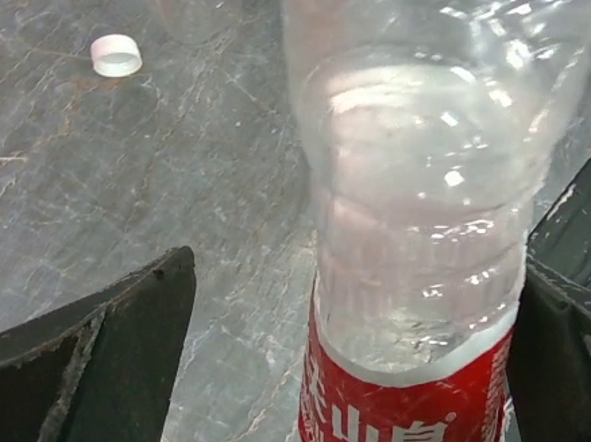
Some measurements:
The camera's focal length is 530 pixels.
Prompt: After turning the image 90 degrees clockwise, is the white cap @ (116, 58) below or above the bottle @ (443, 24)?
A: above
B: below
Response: A

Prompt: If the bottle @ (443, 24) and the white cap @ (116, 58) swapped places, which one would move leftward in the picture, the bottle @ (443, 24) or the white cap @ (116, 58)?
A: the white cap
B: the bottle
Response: B

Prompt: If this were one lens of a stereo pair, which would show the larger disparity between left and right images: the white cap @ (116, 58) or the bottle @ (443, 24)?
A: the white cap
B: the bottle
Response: B

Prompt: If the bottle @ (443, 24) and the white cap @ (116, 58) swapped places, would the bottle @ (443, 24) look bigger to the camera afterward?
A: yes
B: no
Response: B

